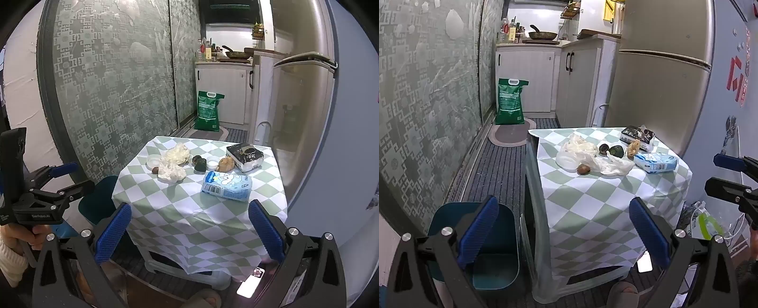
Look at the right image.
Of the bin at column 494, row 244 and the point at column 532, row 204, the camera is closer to the point at column 532, row 204.
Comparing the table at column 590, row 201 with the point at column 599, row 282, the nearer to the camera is the table at column 590, row 201.
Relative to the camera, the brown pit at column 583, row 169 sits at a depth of 24.8 cm.
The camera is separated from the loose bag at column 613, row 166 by 23.8 cm.
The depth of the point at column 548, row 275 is 24.9 cm.
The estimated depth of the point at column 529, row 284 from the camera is 39.1 cm.
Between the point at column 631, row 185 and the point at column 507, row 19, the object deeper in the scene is the point at column 507, row 19.
